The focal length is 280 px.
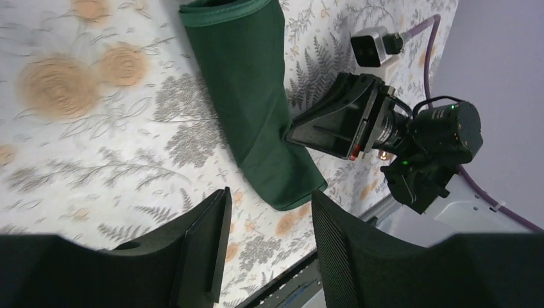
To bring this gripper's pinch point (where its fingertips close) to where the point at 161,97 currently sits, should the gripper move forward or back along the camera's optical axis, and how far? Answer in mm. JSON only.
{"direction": "forward", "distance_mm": 70}

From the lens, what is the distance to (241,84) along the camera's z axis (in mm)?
221

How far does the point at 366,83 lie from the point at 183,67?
0.657 ft

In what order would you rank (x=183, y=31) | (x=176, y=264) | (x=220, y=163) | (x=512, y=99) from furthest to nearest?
(x=512, y=99) > (x=220, y=163) > (x=183, y=31) > (x=176, y=264)

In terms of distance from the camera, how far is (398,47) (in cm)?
31.7

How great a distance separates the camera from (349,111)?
32.2 centimetres

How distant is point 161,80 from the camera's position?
8.46 inches

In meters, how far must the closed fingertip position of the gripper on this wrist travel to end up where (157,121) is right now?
0.13

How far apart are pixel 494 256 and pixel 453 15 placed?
0.75m

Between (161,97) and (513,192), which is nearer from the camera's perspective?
(161,97)

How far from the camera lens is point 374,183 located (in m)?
0.63

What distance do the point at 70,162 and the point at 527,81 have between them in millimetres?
812

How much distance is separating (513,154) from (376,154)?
1.174 ft

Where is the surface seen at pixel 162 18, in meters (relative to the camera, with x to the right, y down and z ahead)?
(-0.080, -0.101, 0.199)

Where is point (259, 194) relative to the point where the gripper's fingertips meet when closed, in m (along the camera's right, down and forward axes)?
(-0.014, 0.026, 0.181)

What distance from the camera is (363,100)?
1.031ft

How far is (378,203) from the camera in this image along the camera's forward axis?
27.86 inches

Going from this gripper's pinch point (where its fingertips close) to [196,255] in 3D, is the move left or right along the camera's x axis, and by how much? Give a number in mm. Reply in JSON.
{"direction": "left", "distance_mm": 21}

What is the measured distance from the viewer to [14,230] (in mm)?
183

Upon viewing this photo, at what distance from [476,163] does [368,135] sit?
56.0 cm

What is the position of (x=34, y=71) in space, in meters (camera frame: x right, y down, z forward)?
(-0.141, -0.051, 0.161)

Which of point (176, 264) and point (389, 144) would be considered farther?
point (389, 144)

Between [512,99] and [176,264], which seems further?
[512,99]

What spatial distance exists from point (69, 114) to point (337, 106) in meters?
0.25

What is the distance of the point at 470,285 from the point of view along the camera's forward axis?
33mm

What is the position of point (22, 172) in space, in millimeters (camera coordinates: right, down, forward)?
(-160, 10, 175)

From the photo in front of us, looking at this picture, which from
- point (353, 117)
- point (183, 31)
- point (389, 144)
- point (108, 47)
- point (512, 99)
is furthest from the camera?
point (512, 99)
